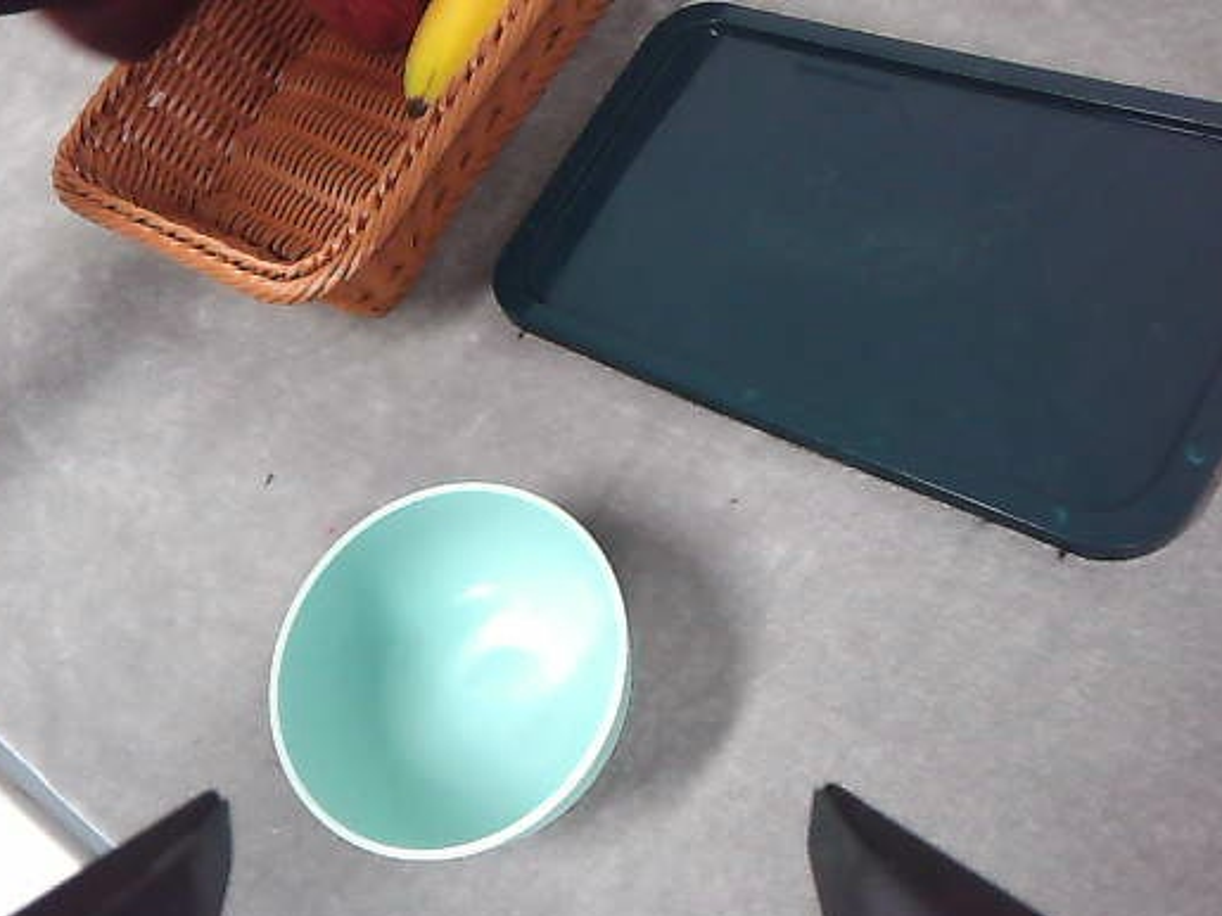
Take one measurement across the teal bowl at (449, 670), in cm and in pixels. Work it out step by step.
Physical size ≈ 12.1 cm
Opposite edges: (449, 485), (449, 857)
Size in pixels = 857 − 485 = 372 px
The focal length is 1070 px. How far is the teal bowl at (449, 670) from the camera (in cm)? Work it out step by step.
Depth = focal length × physical size ÷ size in pixels = 1070 × 12.1 ÷ 372 = 34.8 cm
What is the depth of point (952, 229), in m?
0.378
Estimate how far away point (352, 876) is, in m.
0.375
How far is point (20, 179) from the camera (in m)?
0.599
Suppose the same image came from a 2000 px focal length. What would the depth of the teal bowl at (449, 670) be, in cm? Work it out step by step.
Depth = focal length × physical size ÷ size in pixels = 2000 × 12.1 ÷ 372 = 65.1 cm
